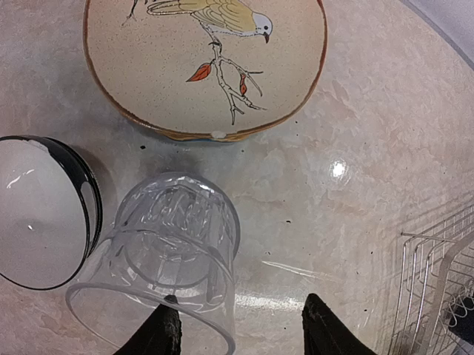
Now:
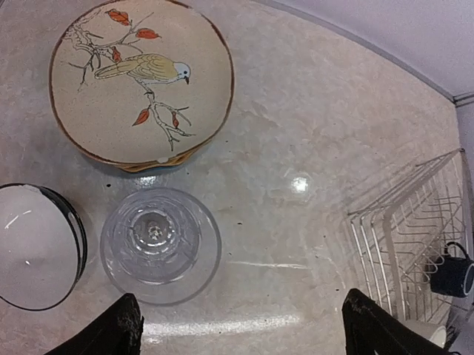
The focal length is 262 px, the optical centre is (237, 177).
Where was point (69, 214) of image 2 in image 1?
[84, 184]
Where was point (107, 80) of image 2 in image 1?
[163, 19]
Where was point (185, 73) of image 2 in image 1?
[265, 29]
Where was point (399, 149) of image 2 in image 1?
[465, 174]
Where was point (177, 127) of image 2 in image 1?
[244, 95]
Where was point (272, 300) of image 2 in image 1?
[298, 309]
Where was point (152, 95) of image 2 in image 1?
[218, 48]
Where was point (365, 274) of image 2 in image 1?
[398, 301]
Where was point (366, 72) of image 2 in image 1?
[454, 80]
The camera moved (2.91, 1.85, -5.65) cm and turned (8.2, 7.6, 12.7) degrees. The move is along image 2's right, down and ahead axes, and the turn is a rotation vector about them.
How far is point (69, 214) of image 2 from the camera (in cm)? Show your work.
Same point in image 1: (84, 184)
Lens distortion: too large to triangulate
Depth ≈ 19.3 cm
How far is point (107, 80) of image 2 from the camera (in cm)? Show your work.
Same point in image 1: (163, 19)
Lens distortion: too large to triangulate
Depth ≈ 23.4 cm
